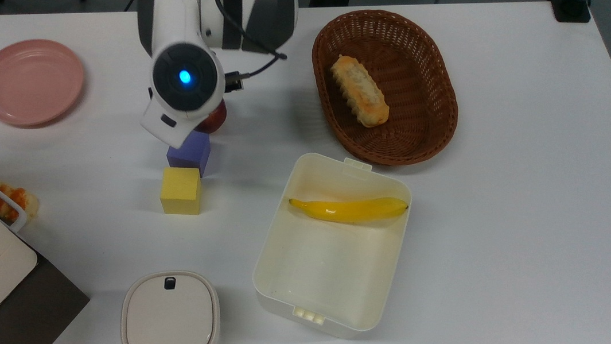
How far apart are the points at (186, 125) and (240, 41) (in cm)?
14.8
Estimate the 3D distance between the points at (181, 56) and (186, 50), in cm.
0.8
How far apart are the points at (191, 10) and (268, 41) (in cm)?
9.4
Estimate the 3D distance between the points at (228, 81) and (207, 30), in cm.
21.0
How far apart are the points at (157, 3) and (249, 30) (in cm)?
10.5
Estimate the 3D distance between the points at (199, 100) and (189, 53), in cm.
4.9
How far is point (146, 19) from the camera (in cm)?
57.1
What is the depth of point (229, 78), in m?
0.79
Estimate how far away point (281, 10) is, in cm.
57.2
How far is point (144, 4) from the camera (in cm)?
56.8
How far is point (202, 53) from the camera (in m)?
0.54
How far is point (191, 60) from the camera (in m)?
0.54
